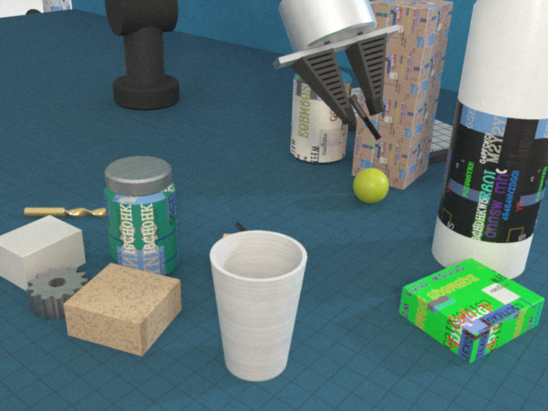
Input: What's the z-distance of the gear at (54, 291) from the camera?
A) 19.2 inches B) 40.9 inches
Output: A) 19.2 inches
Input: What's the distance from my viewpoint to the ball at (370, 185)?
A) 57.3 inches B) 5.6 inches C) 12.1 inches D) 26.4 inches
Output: D) 26.4 inches
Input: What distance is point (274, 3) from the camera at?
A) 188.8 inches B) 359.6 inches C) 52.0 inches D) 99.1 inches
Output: C) 52.0 inches
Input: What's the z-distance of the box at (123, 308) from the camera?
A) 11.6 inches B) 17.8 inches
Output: B) 17.8 inches
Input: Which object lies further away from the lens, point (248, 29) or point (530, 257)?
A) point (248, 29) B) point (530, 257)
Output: A) point (248, 29)
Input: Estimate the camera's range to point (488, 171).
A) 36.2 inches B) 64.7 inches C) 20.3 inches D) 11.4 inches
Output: C) 20.3 inches
